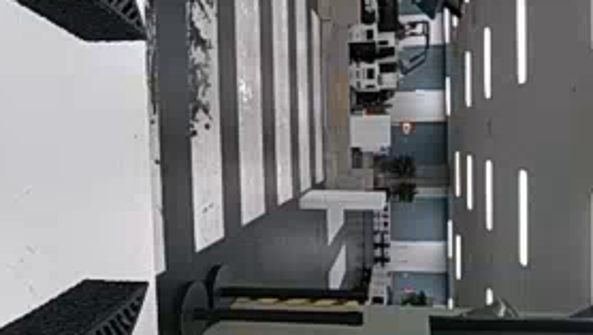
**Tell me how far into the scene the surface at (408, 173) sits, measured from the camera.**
1156.1 centimetres

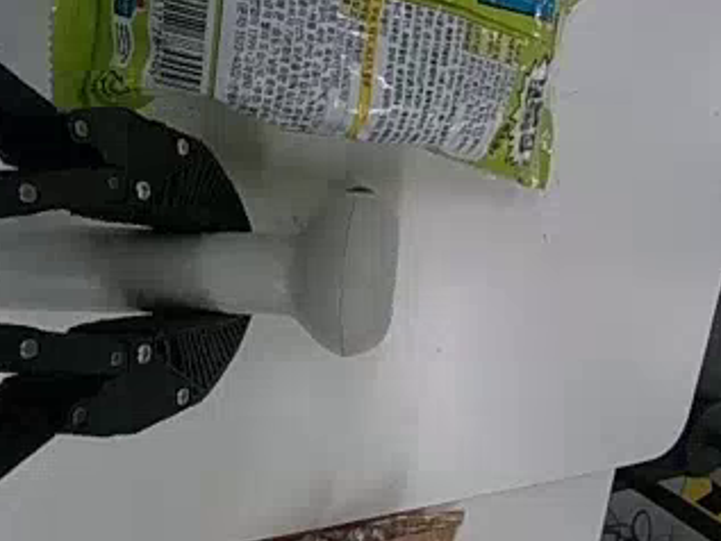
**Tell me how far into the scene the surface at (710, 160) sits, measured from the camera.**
35.9 centimetres

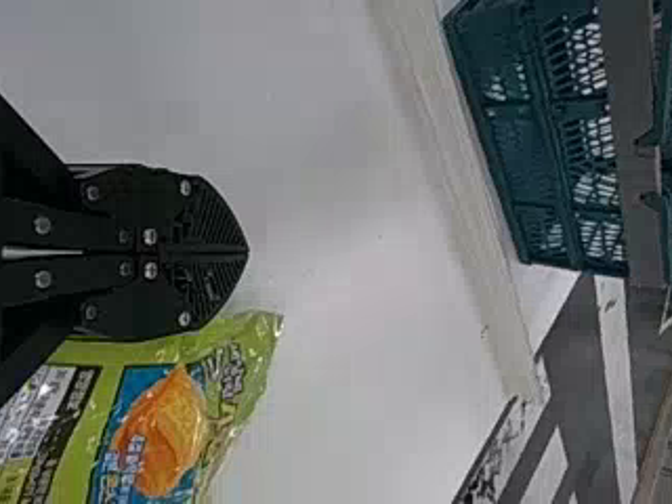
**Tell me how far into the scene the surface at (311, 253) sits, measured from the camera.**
31.5 centimetres

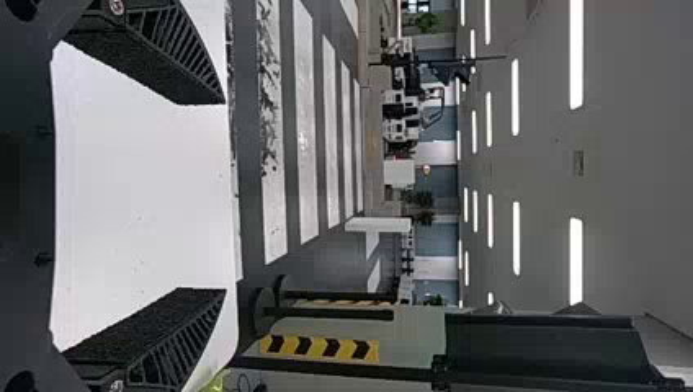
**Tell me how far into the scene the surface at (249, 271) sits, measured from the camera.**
224.2 centimetres

